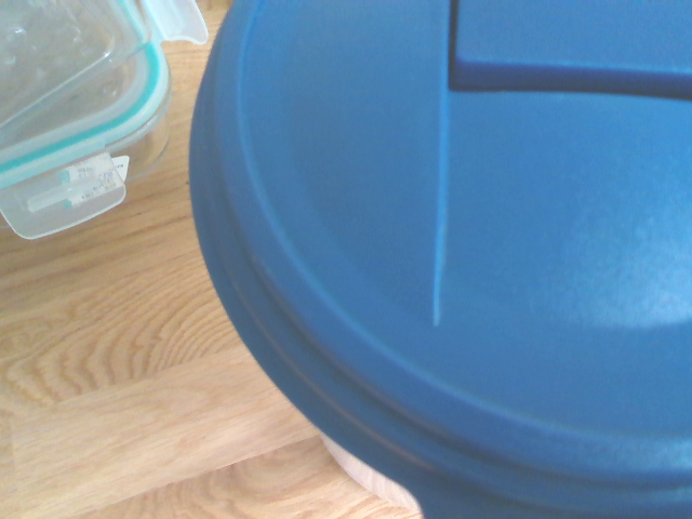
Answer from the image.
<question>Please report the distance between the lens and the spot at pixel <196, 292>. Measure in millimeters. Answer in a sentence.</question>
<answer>The spot at pixel <196, 292> sits 324 mm from the camera.</answer>
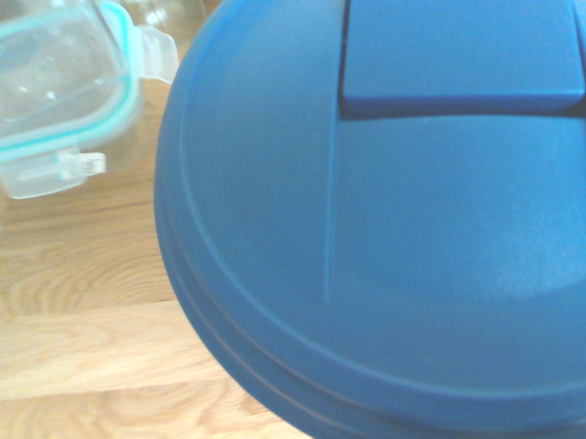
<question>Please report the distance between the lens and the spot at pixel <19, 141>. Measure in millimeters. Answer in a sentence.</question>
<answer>The spot at pixel <19, 141> sits 335 mm from the camera.</answer>
